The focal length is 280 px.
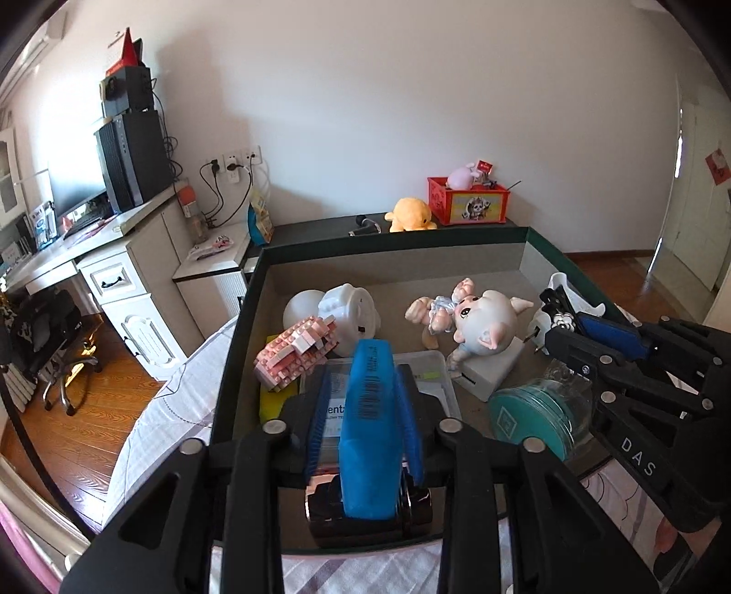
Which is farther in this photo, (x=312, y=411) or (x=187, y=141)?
(x=187, y=141)

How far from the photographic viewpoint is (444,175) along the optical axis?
120.4 centimetres

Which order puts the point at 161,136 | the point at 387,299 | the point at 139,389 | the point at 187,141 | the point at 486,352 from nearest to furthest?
1. the point at 486,352
2. the point at 387,299
3. the point at 161,136
4. the point at 187,141
5. the point at 139,389

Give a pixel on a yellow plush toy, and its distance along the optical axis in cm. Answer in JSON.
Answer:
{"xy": [411, 214], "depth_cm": 101.2}

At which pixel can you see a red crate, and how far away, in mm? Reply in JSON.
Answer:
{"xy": [465, 203], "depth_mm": 1083}

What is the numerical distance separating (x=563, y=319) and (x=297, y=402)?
15.4 centimetres

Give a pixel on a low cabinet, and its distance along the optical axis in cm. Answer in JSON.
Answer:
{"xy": [319, 229], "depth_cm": 117.0}

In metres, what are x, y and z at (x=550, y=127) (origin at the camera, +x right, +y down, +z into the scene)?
(1.048, -0.948, 1.050)

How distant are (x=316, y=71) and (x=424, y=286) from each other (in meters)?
1.11

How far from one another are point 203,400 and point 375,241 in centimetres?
20.4

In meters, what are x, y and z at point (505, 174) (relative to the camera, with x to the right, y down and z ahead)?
(0.765, -0.656, 1.220)

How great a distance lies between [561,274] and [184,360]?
1212 mm

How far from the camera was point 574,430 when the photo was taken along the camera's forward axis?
101 millimetres

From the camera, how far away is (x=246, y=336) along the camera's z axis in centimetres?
17.9

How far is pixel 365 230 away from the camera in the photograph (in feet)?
3.44

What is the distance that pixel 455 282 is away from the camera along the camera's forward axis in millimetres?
280

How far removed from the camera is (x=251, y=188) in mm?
1092

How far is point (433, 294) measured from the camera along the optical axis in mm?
268

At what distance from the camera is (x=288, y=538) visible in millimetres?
109

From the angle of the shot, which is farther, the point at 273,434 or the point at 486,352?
the point at 486,352
